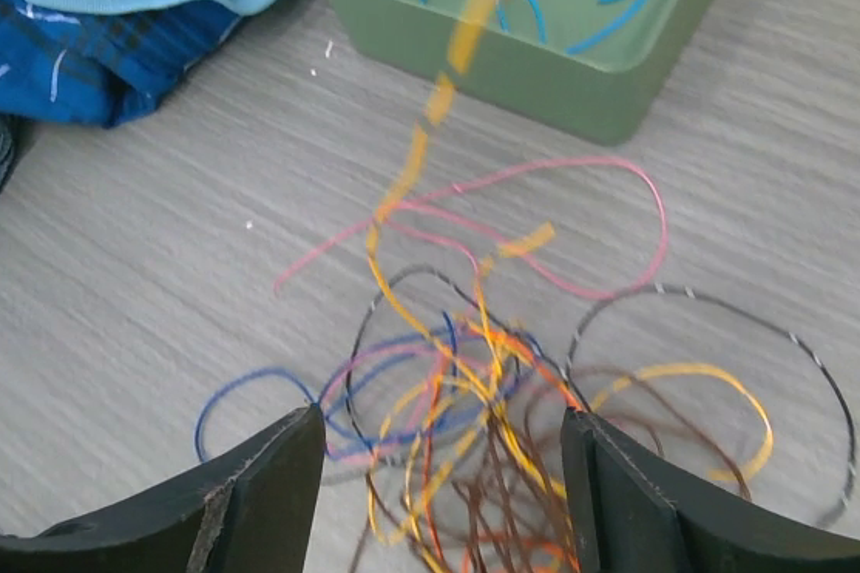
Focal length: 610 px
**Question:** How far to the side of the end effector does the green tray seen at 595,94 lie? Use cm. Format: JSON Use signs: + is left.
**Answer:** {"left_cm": -6.5}

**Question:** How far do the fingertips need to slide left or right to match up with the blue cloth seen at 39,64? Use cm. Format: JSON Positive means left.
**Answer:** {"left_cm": 24.4}

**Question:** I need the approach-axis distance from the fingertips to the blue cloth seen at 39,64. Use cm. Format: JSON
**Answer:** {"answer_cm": 27.5}

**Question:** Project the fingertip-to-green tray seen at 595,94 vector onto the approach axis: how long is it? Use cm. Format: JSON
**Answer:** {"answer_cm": 18.4}

